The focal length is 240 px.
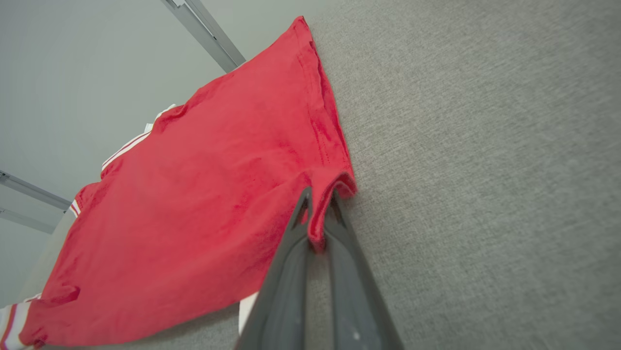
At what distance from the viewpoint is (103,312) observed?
0.611ft

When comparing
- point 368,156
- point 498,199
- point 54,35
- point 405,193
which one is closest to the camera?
point 498,199

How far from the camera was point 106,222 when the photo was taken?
277 millimetres

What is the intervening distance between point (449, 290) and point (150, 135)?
409 mm

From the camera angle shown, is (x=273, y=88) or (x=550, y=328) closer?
(x=550, y=328)

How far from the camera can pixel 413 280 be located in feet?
0.35

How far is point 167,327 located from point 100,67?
804 millimetres

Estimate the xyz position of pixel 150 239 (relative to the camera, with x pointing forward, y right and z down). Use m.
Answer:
(0.207, -0.139, 0.058)

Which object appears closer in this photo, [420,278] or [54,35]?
[420,278]

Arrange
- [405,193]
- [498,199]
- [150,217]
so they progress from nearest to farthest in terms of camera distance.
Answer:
[498,199]
[405,193]
[150,217]

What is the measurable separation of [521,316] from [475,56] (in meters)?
0.14

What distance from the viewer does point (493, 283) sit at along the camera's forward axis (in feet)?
0.31

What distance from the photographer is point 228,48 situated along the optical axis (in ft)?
2.16

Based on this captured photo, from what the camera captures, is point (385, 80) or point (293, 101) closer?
point (385, 80)

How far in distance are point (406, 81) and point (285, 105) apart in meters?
0.10

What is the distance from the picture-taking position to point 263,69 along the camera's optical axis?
273 millimetres

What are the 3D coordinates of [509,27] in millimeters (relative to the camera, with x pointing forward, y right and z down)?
(144, 126, -91)

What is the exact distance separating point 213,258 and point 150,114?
81.1cm

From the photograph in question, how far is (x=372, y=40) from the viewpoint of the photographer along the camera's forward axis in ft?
0.68

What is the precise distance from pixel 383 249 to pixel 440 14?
0.607 ft

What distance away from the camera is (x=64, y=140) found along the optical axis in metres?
0.80

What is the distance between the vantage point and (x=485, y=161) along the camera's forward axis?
0.11 meters

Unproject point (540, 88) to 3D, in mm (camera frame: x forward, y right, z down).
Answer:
(118, 118, -43)
